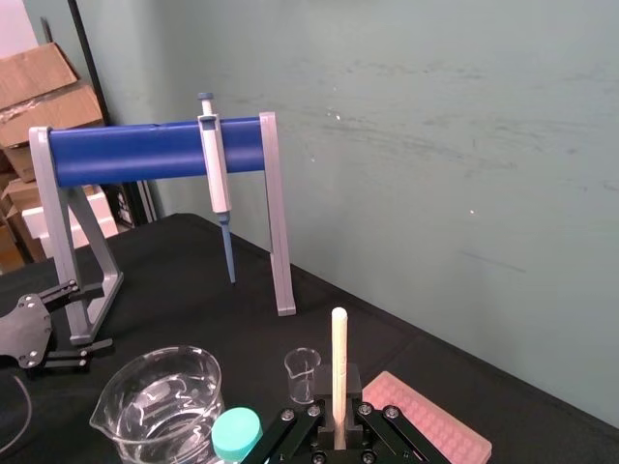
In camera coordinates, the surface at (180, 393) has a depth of 13.2 in.
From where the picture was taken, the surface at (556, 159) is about 22.5 in away.
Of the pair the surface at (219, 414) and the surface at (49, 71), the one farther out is the surface at (49, 71).
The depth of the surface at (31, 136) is 17.7 in.
